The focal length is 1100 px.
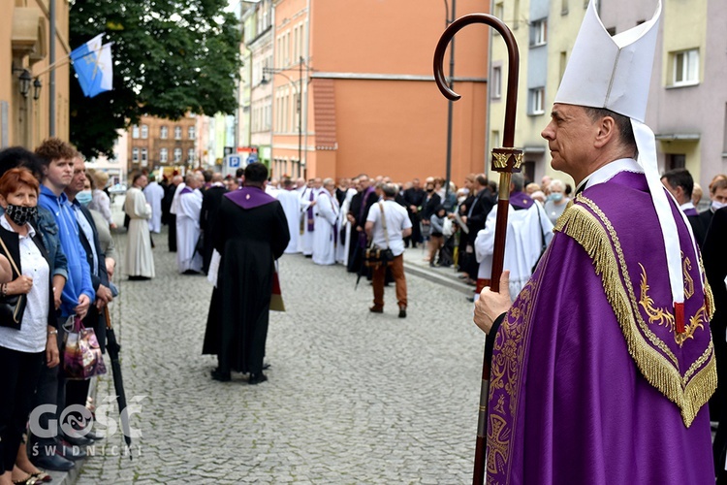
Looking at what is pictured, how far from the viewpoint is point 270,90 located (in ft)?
212

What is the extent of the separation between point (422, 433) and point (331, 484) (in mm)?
1476

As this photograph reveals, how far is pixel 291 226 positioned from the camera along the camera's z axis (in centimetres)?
2722

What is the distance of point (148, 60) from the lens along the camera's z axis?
126ft

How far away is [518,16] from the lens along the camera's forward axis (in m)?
38.3

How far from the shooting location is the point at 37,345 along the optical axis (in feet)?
18.5

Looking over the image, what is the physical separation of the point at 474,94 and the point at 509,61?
41186 millimetres

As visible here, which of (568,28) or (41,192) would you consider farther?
(568,28)

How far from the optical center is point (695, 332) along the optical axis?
3.28 meters

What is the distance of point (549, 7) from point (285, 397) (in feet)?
93.3

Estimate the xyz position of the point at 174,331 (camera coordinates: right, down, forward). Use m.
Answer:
(-2.19, 1.03, 12.80)

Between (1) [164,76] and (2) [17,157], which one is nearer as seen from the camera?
(2) [17,157]

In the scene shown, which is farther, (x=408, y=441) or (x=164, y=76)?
(x=164, y=76)

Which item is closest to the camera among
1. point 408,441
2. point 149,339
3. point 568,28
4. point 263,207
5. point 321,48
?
point 408,441

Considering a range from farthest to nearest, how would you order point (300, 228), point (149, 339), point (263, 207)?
point (300, 228), point (149, 339), point (263, 207)

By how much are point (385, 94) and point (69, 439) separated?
3948cm

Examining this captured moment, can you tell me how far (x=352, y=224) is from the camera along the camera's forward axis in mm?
21422

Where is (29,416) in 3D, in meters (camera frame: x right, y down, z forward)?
(-1.84, 0.96, 6.07)

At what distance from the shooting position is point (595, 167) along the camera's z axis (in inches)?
130

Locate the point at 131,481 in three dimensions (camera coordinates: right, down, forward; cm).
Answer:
(-136, 140, 646)

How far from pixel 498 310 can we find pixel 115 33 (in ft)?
119

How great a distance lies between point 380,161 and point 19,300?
4023 centimetres

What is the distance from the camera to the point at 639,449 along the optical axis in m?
3.14
